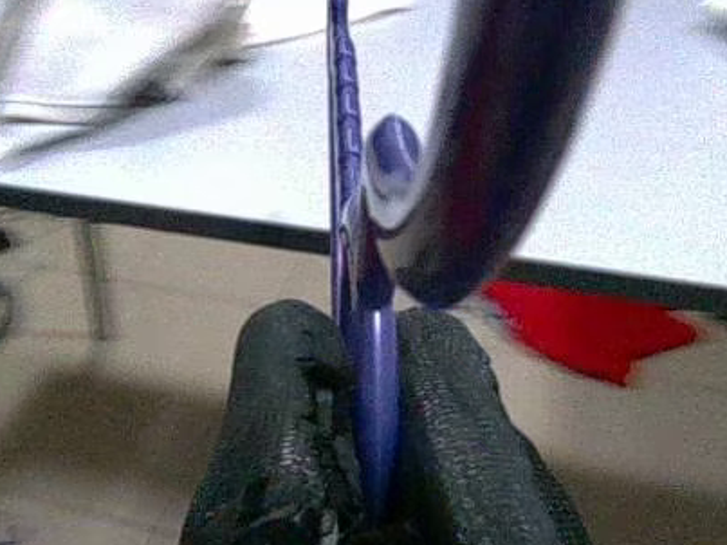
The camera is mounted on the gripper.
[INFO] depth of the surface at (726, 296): 32.1 cm
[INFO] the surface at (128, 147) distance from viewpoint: 42.5 cm
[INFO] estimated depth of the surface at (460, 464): 6.3 cm
